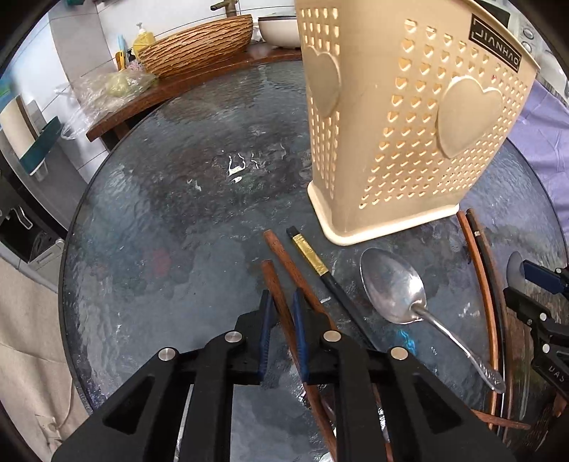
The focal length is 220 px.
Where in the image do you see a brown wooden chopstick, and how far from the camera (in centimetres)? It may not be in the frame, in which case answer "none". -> (281, 302), 12.6 cm
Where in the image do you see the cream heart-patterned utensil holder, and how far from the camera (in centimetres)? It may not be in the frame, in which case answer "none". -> (409, 124), 6.5 cm
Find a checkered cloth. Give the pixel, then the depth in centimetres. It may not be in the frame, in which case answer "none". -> none
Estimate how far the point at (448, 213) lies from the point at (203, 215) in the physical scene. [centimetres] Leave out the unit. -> 20.6
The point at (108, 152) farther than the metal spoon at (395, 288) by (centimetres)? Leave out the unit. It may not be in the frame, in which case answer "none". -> 42.0
